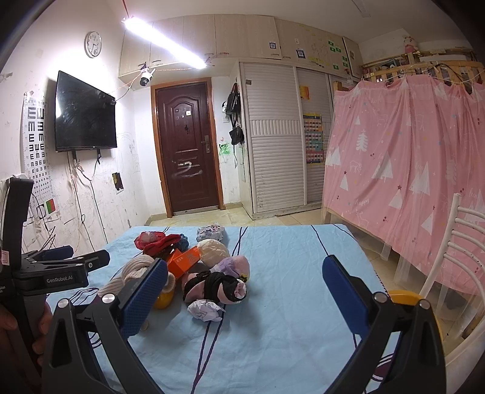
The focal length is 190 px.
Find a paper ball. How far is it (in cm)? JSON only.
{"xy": [212, 251], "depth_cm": 28.9}
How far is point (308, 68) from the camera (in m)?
1.905
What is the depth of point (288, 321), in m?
0.183
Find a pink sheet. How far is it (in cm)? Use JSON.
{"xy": [384, 174], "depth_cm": 113.2}
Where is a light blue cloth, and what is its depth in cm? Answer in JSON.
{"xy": [287, 339], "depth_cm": 15.7}
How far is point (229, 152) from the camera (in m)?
2.650
